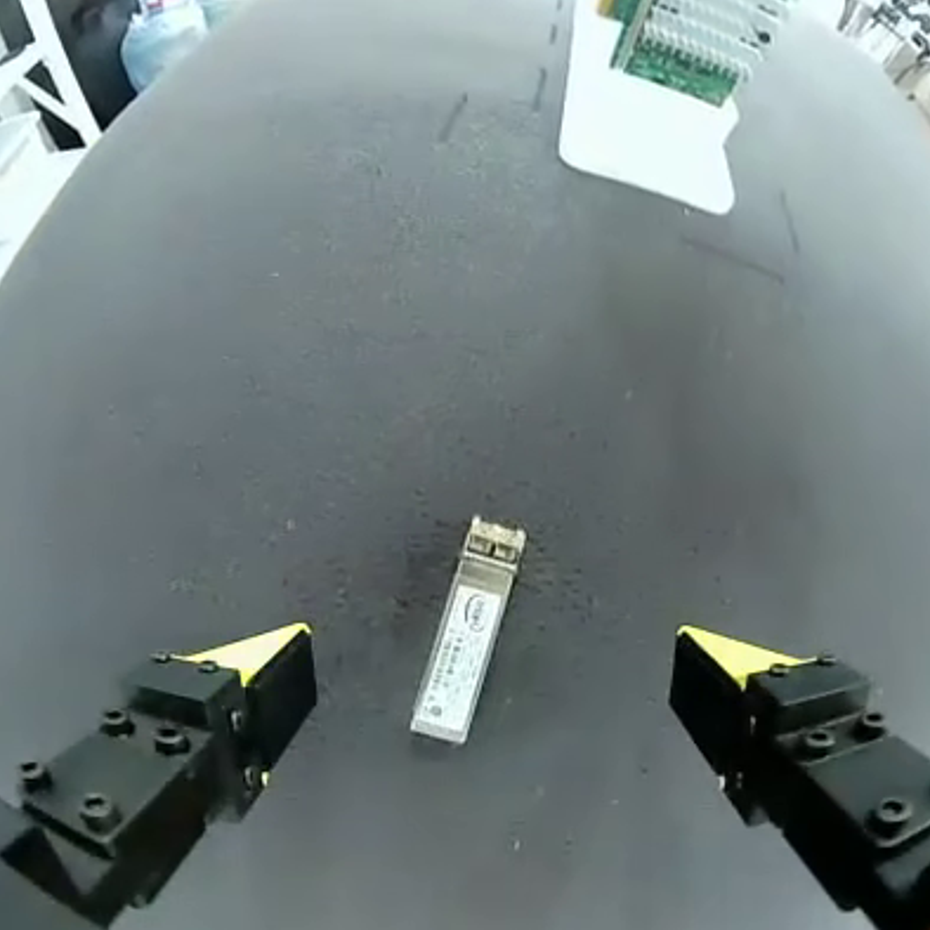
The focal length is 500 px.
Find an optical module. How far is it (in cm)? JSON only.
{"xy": [473, 631], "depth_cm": 11.5}
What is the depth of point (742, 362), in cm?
16.0
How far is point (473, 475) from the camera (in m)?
0.134
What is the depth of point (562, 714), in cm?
11.8
